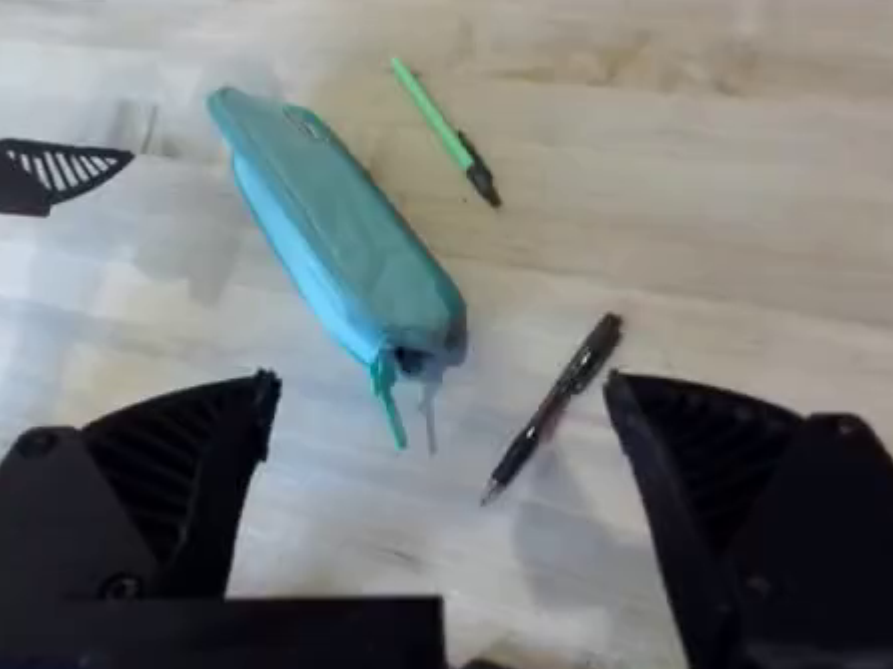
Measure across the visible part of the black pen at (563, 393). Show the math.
Physical size ≈ 14.4 cm
Endpoints: (485, 503), (619, 317)
Size in pixels = √((619 - 485)² + (503 - 317)²) = 229 px
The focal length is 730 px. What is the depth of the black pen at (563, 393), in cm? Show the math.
Depth = focal length × physical size / size in pixels = 730 × 14.4 / 229 = 45.9 cm
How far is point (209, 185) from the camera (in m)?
0.576
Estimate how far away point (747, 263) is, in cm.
44.7
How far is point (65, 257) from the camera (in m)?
0.603
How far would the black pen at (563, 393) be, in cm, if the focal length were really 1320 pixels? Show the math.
Depth = focal length × physical size / size in pixels = 1320 × 14.4 / 229 = 83.0 cm
